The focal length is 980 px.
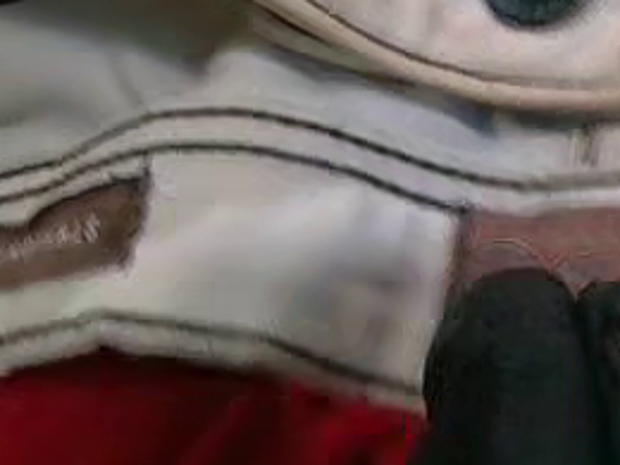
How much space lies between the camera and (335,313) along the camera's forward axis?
11.3 cm

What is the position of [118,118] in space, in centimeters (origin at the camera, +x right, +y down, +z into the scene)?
(-2.5, -1.5, 13.6)

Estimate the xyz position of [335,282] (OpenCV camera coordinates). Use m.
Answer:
(0.003, 0.006, 0.113)

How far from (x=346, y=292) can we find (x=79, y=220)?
0.130 feet

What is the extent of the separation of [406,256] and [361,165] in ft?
0.04

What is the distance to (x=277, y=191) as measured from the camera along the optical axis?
0.12 meters

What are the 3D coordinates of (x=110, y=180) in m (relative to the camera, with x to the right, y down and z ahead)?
(-0.025, -0.007, 0.132)

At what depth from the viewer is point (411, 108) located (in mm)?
118

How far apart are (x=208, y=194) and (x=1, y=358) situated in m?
0.04

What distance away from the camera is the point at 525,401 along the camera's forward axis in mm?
64

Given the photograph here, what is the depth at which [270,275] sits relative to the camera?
115mm

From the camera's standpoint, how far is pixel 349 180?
11.6 centimetres

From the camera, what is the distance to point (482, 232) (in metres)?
0.11

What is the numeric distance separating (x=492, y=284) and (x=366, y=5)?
48mm

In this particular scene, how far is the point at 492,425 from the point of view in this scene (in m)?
0.06

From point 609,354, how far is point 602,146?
44mm

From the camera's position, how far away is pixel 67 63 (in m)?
0.14

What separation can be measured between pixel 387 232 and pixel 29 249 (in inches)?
2.02
